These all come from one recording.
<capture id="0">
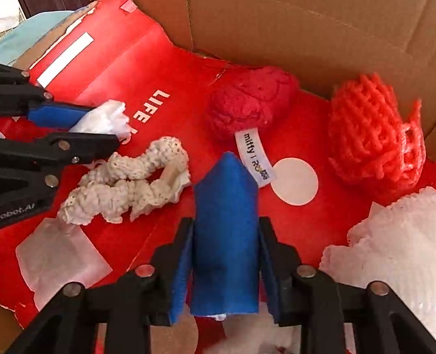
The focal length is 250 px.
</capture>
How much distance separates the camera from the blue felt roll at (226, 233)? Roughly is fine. The camera is separated from the blue felt roll at (226, 233) by 4 in.
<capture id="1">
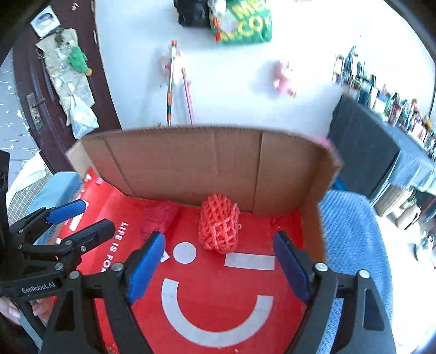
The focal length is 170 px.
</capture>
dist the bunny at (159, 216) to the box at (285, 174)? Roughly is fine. A straight line from the bunny at (159, 216) to the box at (285, 174) would be 7 in long.
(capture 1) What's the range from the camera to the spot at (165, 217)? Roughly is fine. Looking through the camera, the spot at (165, 217) is about 9 in away.
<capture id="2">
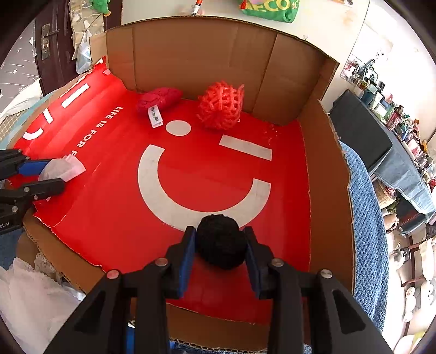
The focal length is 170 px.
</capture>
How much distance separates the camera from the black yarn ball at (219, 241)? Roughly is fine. The camera sees the black yarn ball at (219, 241) at a depth of 4 in.
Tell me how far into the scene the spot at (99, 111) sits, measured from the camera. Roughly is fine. The spot at (99, 111) has a depth from the camera of 8 in.
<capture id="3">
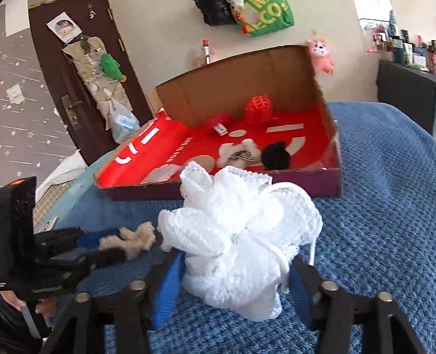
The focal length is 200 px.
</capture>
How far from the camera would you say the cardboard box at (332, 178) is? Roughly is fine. The camera sees the cardboard box at (332, 178) at a depth of 6 in.
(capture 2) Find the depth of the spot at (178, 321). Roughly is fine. The camera is separated from the spot at (178, 321) by 3 in.
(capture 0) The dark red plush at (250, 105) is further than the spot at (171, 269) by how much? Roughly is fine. The distance from the camera to the dark red plush at (250, 105) minus the distance to the spot at (171, 269) comes out to 2 in.
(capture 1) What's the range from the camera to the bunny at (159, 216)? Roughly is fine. The camera's distance to the bunny at (159, 216) comes out to 9 in.
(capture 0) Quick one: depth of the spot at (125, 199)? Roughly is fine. In camera coordinates, the spot at (125, 199) has a depth of 5 in.
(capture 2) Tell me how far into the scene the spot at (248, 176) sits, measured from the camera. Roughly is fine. The camera's distance to the spot at (248, 176) comes out to 7 in.
